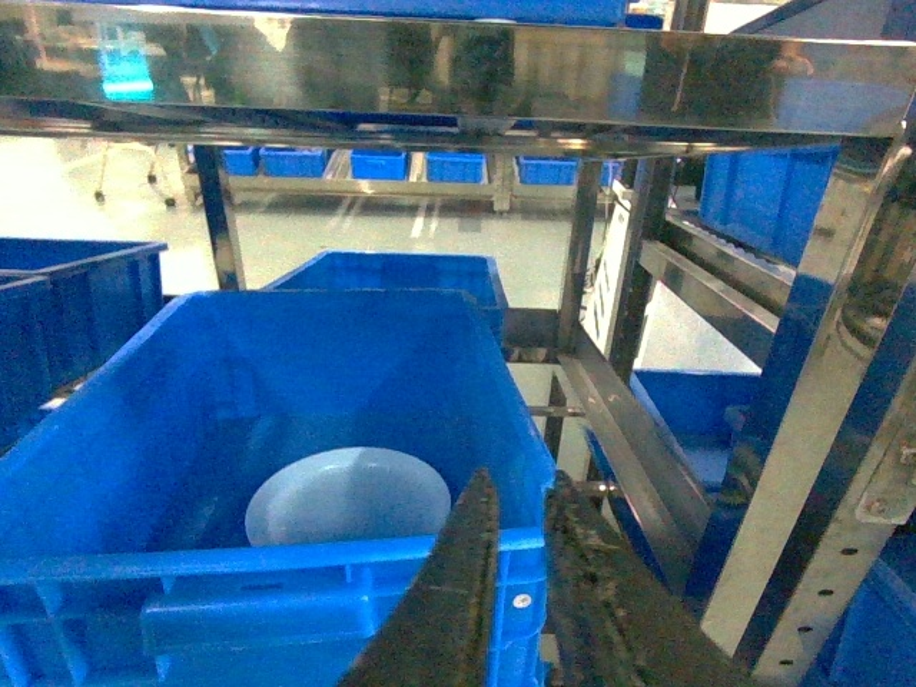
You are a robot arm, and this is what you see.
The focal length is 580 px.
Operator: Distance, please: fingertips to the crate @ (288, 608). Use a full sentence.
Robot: The gap from the gripper tips to the crate @ (288, 608) is around 21.6cm.
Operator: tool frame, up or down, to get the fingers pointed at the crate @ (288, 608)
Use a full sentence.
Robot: In the tool frame, pointing straight at the crate @ (288, 608) requires the gripper to move down.
